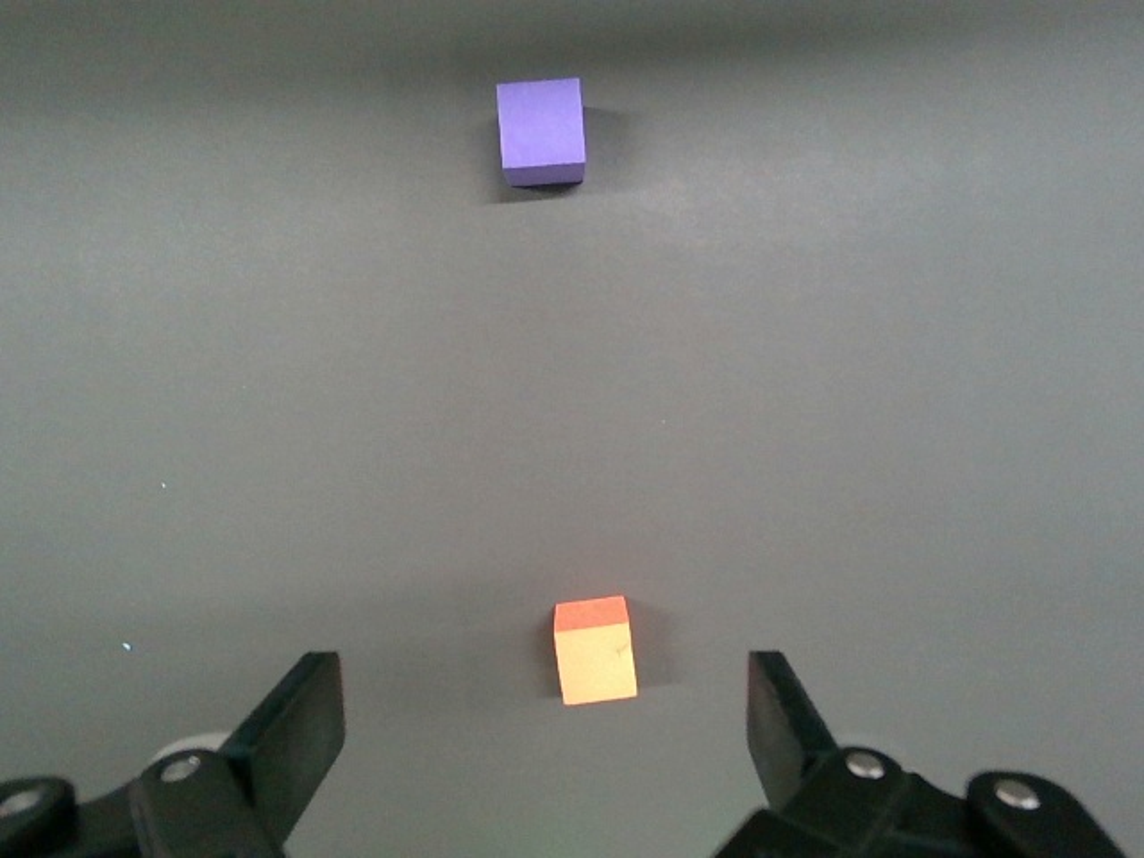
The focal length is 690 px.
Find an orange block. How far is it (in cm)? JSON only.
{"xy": [594, 633], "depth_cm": 55.5}
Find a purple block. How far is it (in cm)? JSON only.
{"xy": [538, 111], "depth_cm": 50.3}
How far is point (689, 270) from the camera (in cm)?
57.5
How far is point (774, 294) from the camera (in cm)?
57.8
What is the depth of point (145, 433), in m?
0.589
